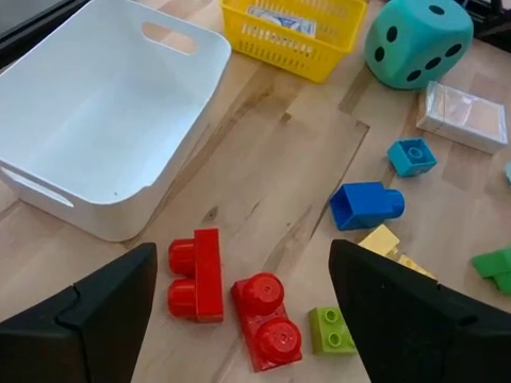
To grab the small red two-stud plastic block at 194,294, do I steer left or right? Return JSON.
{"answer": "left"}
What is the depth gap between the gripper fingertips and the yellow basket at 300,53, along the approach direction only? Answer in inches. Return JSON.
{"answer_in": 12}
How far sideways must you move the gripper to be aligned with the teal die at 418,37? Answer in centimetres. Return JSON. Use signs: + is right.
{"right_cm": 21}
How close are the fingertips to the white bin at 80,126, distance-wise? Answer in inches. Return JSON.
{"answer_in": 11}
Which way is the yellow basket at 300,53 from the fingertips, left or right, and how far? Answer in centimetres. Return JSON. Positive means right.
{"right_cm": 9}
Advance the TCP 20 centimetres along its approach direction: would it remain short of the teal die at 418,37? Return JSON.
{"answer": true}
